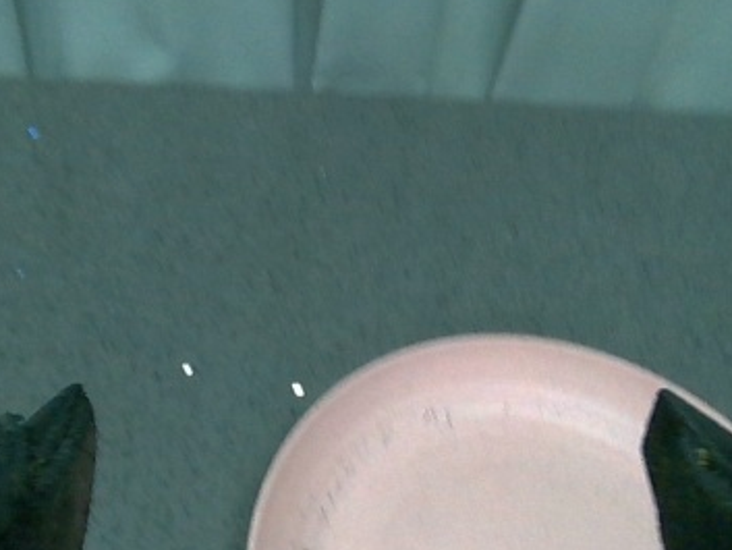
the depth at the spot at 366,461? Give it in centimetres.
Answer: Maybe 35.8 centimetres.
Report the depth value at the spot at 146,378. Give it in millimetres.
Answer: 387 millimetres or so.
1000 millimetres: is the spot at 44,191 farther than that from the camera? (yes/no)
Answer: no
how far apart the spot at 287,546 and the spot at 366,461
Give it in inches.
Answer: Best guess: 2.2 inches.
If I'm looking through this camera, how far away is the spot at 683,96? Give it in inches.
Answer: That's 23.6 inches.
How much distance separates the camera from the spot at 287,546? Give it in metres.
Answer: Looks like 0.320 metres.
